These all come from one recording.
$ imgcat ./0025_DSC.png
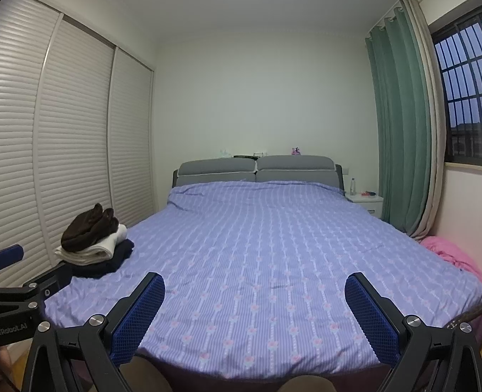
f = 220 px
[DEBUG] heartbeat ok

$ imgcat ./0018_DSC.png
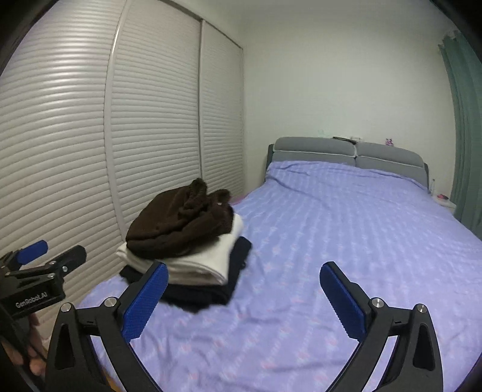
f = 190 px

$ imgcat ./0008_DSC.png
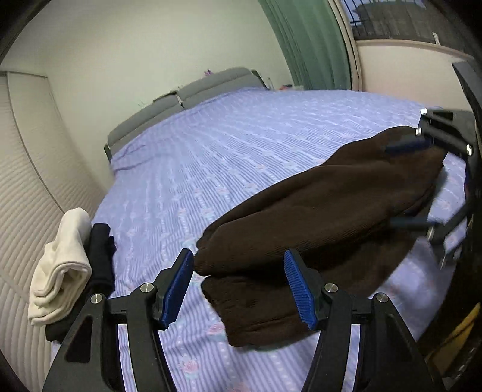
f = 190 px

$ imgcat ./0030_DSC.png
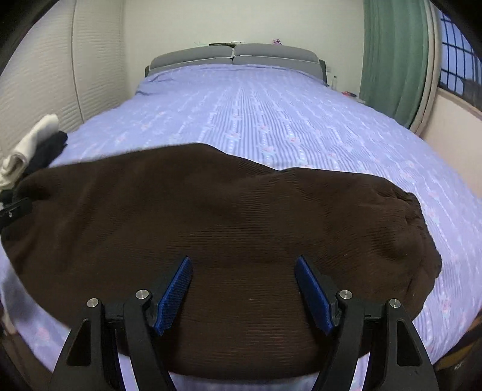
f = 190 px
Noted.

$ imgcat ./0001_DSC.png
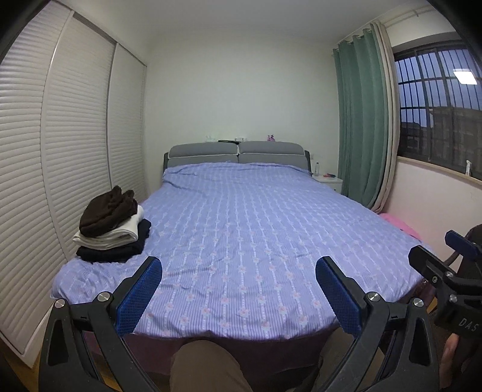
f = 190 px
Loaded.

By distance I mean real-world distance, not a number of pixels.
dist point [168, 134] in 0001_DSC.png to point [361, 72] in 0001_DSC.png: 2.63 metres.
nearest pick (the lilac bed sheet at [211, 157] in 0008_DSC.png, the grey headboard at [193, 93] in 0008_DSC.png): The lilac bed sheet.
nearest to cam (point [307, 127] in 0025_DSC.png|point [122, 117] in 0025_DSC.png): Point [122, 117] in 0025_DSC.png.
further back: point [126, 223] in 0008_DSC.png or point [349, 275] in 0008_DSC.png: Point [126, 223] in 0008_DSC.png.
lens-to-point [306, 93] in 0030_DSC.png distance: 0.67 metres.
